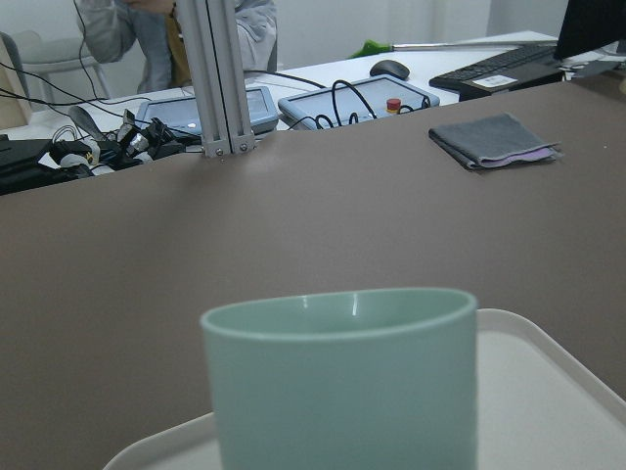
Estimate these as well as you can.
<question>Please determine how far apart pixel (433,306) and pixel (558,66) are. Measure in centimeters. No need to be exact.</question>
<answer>102 cm</answer>
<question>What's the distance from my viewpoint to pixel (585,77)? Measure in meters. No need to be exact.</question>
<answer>0.82 m</answer>
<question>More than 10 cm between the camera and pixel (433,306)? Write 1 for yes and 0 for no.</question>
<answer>1</answer>
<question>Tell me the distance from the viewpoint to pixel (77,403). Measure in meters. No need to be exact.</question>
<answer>0.31 m</answer>
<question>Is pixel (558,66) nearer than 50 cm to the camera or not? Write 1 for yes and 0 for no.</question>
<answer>0</answer>
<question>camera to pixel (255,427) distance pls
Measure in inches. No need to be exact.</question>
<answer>5 in</answer>
